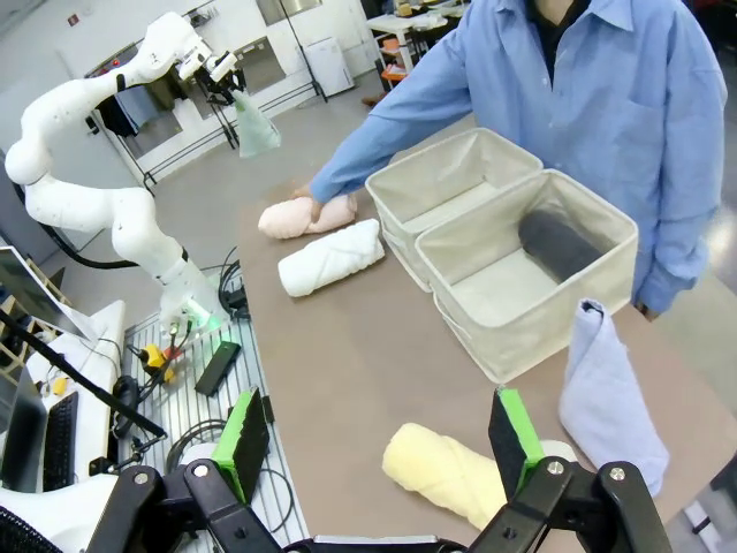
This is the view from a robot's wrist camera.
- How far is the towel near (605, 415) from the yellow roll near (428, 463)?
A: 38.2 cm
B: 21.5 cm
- B
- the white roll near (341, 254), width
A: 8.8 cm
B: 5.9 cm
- A
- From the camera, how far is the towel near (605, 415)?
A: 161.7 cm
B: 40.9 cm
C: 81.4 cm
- B
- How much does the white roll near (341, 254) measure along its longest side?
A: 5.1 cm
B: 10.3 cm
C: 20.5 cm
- C
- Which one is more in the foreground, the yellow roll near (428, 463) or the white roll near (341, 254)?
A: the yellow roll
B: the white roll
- A
